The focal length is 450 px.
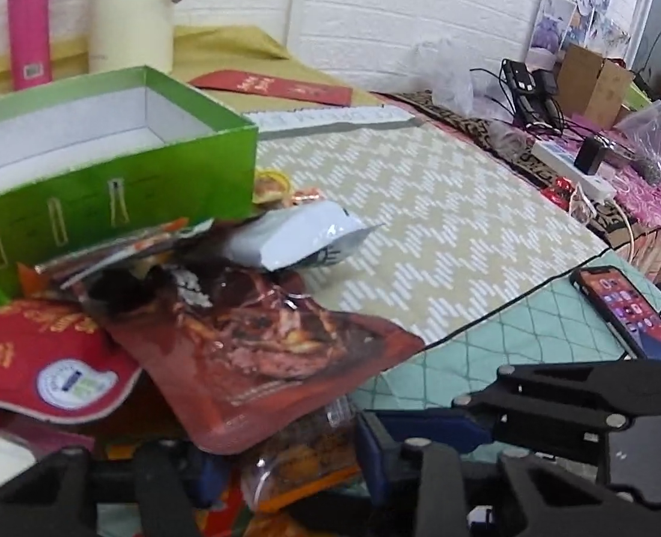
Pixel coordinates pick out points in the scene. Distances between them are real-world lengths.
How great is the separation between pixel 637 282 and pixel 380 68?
31.36 inches

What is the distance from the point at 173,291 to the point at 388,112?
0.460 meters

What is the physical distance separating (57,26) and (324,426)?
72.0 cm

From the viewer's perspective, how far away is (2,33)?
0.473 meters

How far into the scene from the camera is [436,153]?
18.63 inches

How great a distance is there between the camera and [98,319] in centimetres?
15.5

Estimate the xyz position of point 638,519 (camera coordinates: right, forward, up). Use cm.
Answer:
(5.3, 5.2, -4.0)

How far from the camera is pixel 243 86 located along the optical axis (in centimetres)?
56.4

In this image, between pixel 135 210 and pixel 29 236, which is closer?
pixel 29 236

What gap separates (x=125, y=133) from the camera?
396mm

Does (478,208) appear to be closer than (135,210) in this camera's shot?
No

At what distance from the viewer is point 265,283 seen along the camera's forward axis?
0.627 ft

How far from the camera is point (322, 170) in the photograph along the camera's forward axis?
38.9 centimetres

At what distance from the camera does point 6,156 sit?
1.059 feet

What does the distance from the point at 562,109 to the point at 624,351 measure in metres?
1.313

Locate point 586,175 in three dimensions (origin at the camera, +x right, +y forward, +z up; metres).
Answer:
(0.490, 0.744, 0.189)

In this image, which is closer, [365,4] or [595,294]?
[595,294]

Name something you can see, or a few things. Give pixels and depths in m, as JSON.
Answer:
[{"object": "green box", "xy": [57, 202], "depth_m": 0.201}, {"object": "patterned cloth", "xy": [449, 202], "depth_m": 0.383}, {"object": "orange packet", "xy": [298, 464], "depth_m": 0.136}, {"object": "cluttered side table", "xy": [660, 196], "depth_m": 0.921}]
